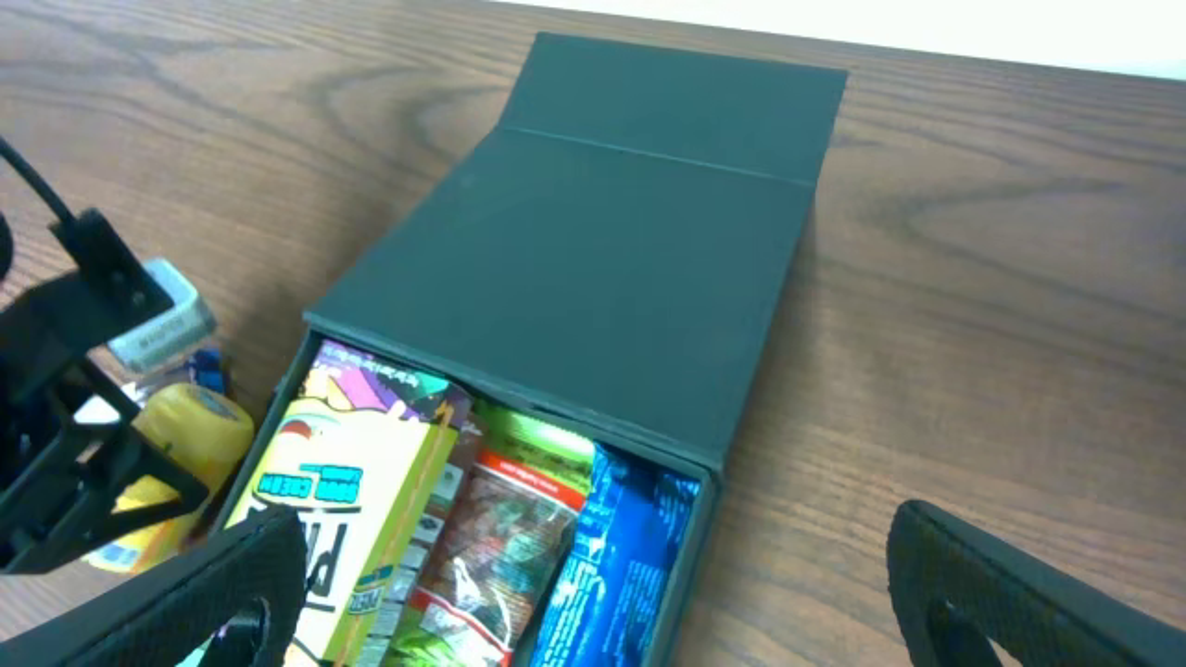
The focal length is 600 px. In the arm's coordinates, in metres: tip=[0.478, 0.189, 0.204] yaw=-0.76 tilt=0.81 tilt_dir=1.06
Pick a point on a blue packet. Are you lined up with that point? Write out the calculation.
Blue packet: at (632, 521)
Going straight down, the gripper lands at: (679, 549)
Error right in the image ≈ -0.024 m
Error up in the image ≈ 0.012 m
Image right, in the arm's axes = (cos(yaw), sin(yaw)) = (cos(-0.76), sin(-0.76)) = (0.725, -0.689)
Image up, in the arm's axes = (-sin(yaw), cos(yaw)) = (0.689, 0.725)
Move = error right · image right + error up · image up = -0.024 · (0.725, -0.689) + 0.012 · (0.689, 0.725) = (-0.009, 0.025) m
Goal = tip + move = (0.478, 0.189) + (-0.009, 0.025) = (0.469, 0.214) m
Distance to move = √((-0.009)² + 0.025²) = 0.027 m
Lined up (within 0.02 m)? 0.027 ≥ 0.02, so no
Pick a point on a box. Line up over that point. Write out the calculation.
Box: at (612, 223)
Going straight down, the gripper lands at: (679, 549)
Error right in the image ≈ -0.033 m
Error up in the image ≈ 0.161 m
Image right, in the arm's axes = (cos(yaw), sin(yaw)) = (cos(-0.76), sin(-0.76)) = (0.725, -0.689)
Image up, in the arm's axes = (-sin(yaw), cos(yaw)) = (0.689, 0.725)
Move = error right · image right + error up · image up = -0.033 · (0.725, -0.689) + 0.161 · (0.689, 0.725) = (0.087, 0.139) m
Goal = tip + move = (0.478, 0.189) + (0.087, 0.139) = (0.565, 0.328) m
Distance to move = √(0.087² + 0.139²) = 0.164 m
Lined up before moving (within 0.02 m)? 0.164 ≥ 0.02, so no
